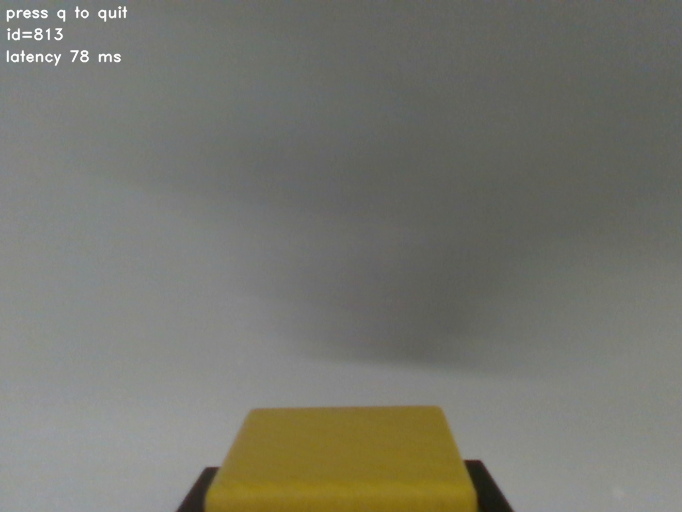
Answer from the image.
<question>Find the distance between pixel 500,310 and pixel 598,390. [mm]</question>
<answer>42 millimetres.</answer>
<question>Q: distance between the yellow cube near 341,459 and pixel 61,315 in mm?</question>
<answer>132 millimetres.</answer>
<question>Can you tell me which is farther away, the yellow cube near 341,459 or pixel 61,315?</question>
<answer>Pixel 61,315.</answer>
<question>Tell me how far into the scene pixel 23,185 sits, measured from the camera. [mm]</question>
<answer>210 millimetres.</answer>
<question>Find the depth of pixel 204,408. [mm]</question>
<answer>216 millimetres.</answer>
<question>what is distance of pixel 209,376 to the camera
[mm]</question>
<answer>215 millimetres.</answer>
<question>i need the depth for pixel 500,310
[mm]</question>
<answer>213 millimetres.</answer>
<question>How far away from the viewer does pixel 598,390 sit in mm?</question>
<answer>215 millimetres.</answer>
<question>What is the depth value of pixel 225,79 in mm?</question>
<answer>206 millimetres.</answer>
